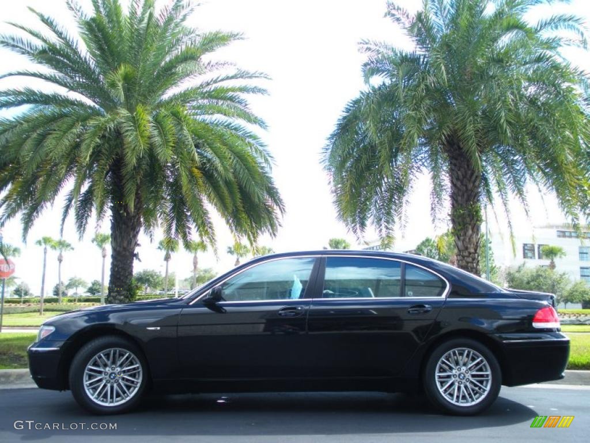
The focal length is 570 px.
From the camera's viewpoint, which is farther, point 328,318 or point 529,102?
point 529,102

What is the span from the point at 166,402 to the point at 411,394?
281cm

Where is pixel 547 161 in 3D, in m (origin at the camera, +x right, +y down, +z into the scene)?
(4.85, -1.16, 11.02)

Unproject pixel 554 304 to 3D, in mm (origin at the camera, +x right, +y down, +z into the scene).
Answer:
(2735, 877, 6031)

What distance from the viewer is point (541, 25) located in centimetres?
1180

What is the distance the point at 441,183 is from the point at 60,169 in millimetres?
7865

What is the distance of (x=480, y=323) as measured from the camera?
5555mm

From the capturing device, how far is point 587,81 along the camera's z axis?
1115 cm

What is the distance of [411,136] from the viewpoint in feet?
35.2

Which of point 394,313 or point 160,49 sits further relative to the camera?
point 160,49

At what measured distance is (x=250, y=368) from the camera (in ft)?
18.0

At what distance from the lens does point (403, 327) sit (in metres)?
5.53

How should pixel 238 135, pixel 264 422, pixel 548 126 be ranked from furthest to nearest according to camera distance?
pixel 238 135
pixel 548 126
pixel 264 422

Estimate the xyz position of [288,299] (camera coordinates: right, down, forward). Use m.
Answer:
(-0.07, 0.77, 5.66)

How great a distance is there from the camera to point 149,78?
40.0ft

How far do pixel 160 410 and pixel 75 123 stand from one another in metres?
7.12

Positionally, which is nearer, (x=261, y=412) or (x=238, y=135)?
(x=261, y=412)

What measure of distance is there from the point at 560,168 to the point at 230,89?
7.15 metres

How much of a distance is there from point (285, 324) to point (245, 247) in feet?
29.8

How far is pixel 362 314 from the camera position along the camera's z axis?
5.55 meters

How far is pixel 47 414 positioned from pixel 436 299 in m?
4.04

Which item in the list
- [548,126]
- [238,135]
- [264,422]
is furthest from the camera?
[238,135]

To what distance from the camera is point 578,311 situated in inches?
2354
